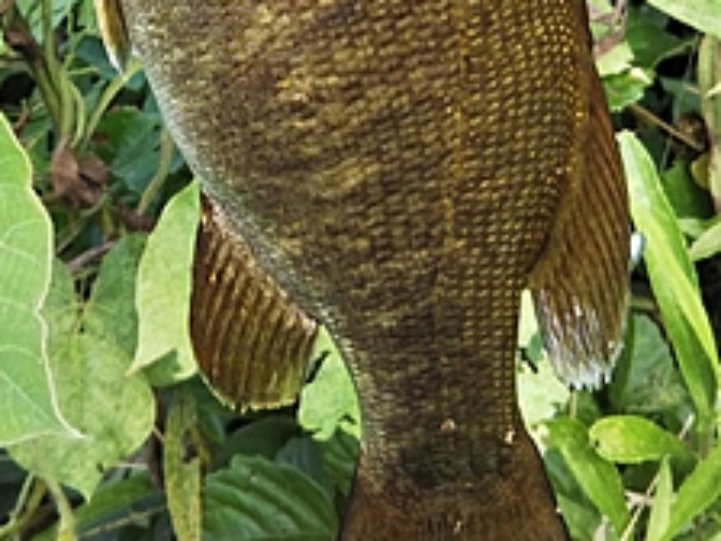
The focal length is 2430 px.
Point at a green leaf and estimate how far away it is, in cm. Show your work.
Location: (674, 278)
Opposite edges: (629, 133), (709, 426)
Size in the image = √((709 - 629)² + (426 - 133)²) = 304 px
Physical size ≈ 5.5 cm
Depth = focal length × physical size / size in the image = 2430 × 5.5 / 304 = 44.0 cm
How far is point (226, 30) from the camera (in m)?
0.369
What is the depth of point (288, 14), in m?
0.368
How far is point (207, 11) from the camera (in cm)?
36.8
